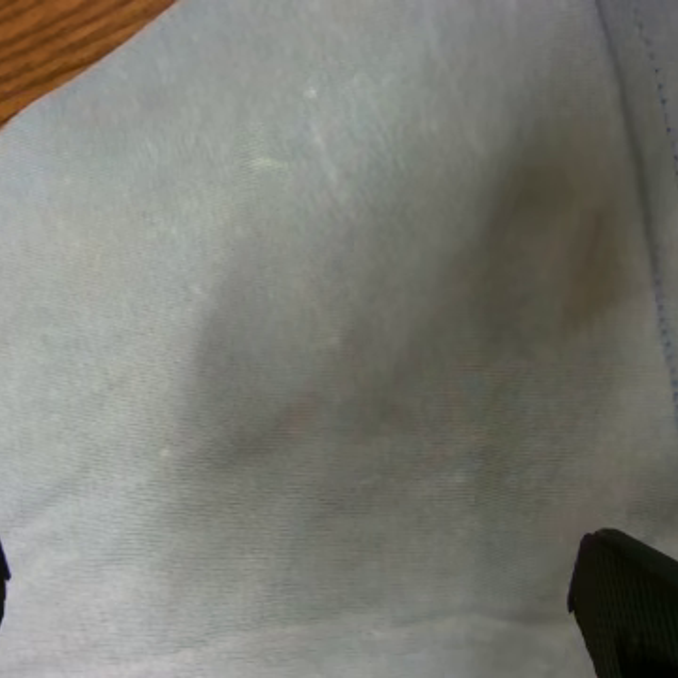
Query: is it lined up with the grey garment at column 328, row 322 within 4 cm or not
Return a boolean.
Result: True
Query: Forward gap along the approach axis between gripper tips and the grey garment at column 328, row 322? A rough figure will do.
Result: Approx. 6 cm.
